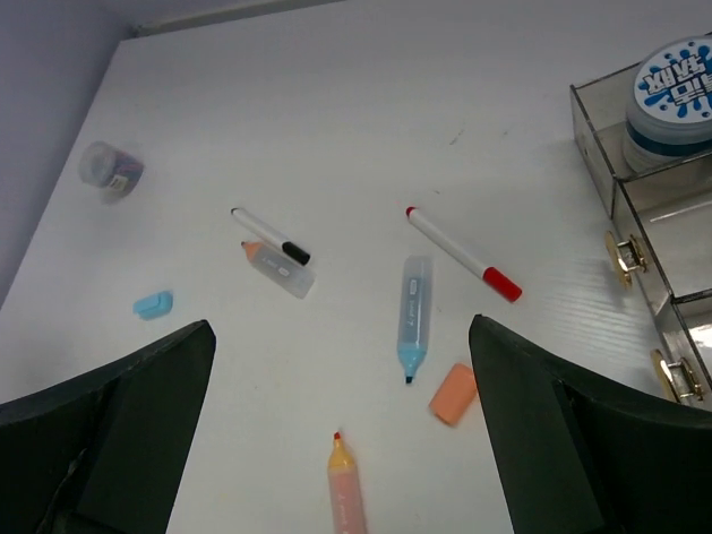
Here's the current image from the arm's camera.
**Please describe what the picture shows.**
The picture shows a white surface with several markers, loose caps, a small jar and a transparent organiser holding a round container, viewed between two dark gripper fingers.

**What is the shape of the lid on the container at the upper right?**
Round and flat

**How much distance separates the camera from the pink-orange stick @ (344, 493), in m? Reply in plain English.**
The pink-orange stick @ (344, 493) sits 0.338 meters from the camera.

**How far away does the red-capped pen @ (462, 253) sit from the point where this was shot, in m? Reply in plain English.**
The depth of the red-capped pen @ (462, 253) is 0.360 meters.

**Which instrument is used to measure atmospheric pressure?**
A barometer

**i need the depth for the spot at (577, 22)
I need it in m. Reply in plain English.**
The estimated depth of the spot at (577, 22) from the camera is 0.384 meters.

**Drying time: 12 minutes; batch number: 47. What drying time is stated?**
12 minutes

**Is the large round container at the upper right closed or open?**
The container is closed with its lid on.

